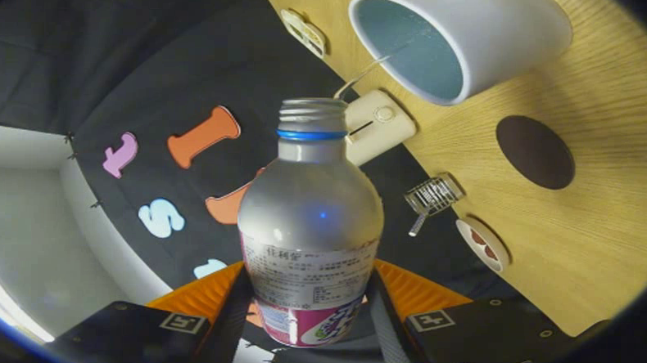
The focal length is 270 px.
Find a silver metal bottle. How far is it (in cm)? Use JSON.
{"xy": [309, 209], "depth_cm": 9.7}
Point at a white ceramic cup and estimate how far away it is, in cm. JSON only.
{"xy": [466, 23], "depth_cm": 7.6}
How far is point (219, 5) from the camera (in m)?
0.737
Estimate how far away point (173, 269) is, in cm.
99.3
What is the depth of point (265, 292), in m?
0.113
